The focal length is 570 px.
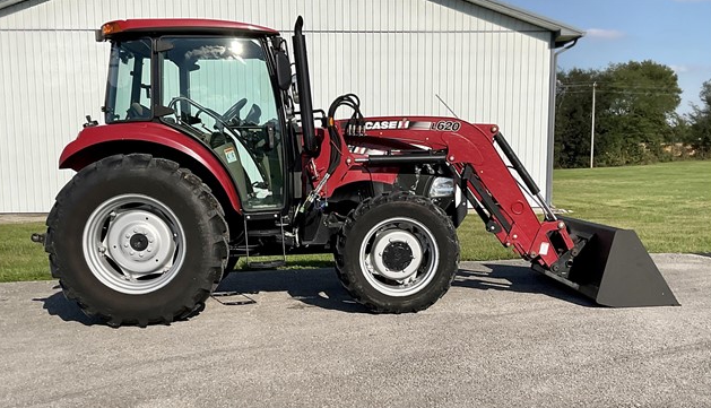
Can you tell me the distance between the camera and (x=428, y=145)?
495cm

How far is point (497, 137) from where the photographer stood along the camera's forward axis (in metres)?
5.01

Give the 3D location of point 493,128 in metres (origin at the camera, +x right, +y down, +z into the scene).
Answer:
(1.19, -0.65, 4.97)

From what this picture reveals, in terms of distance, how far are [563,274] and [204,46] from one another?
3.52 meters

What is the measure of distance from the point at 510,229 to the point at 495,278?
3.68 feet

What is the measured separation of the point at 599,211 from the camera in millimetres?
12593

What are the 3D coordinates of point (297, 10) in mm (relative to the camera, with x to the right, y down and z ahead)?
(-1235, -4141, 12317)

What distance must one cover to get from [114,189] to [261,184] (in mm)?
1108

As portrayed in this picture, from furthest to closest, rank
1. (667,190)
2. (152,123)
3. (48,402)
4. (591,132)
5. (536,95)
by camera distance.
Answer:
1. (591,132)
2. (667,190)
3. (536,95)
4. (152,123)
5. (48,402)

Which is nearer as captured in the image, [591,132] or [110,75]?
[110,75]

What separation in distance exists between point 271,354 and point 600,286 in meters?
2.72

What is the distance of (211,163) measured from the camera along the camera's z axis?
4403 mm

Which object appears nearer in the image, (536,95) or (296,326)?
(296,326)

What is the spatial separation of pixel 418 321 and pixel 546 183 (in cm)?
934

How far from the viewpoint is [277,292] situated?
17.6ft

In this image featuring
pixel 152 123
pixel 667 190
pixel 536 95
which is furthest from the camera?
pixel 667 190

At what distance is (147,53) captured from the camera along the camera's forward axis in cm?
447

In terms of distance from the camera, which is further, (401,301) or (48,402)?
(401,301)

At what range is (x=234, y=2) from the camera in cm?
1225

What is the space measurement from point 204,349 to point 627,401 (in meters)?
2.58

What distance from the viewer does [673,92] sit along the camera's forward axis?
52728 millimetres

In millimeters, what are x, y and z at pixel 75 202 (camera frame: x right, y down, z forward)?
(-2058, -8, 4219)

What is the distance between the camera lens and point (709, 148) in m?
46.9
